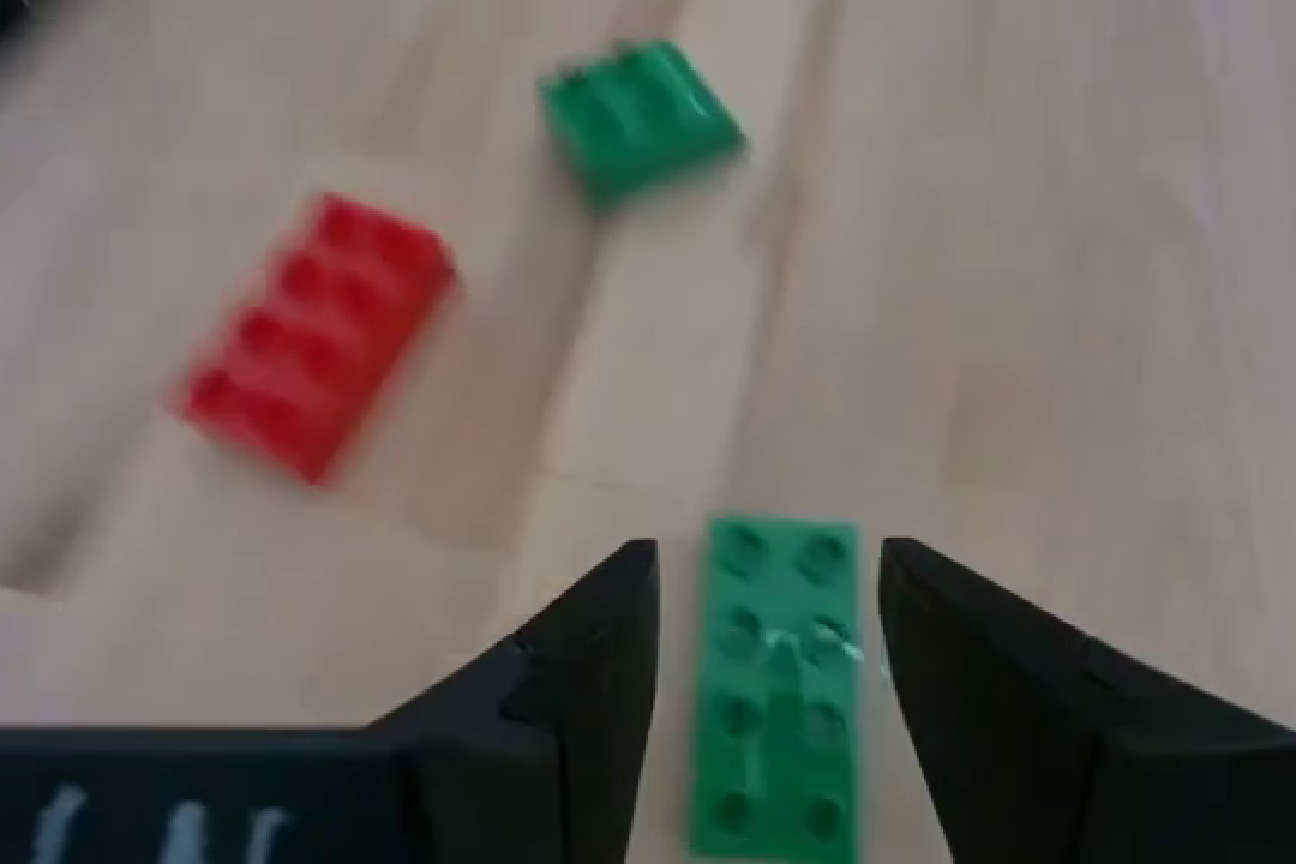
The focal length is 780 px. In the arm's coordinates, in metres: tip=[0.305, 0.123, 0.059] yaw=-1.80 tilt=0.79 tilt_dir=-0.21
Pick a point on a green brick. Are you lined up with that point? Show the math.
Green brick: pixel (776, 716)
Spot straight below the gripper: (758, 604)
Offset right in the picture: about 0.002 m
Offset up in the picture: about -0.017 m
Picture right, in the arm's axes = (cos(yaw), sin(yaw)) = (cos(-1.80), sin(-1.80)) = (-0.227, -0.974)
Picture up, in the arm's axes = (-sin(yaw), cos(yaw)) = (0.974, -0.227)
Move = offset right * picture right + offset up * picture up = 0.002 * (-0.227, -0.974) + (-0.017) * (0.974, -0.227) = (-0.017, 0.002) m
Target = tip + move = (0.305, 0.123) + (-0.017, 0.002) = (0.288, 0.125) m
Distance to move = sqrt((-0.017)^2 + 0.002^2) = 0.017 m
Lined up (within 0.02 m)? 0.017 < 0.02, so yes
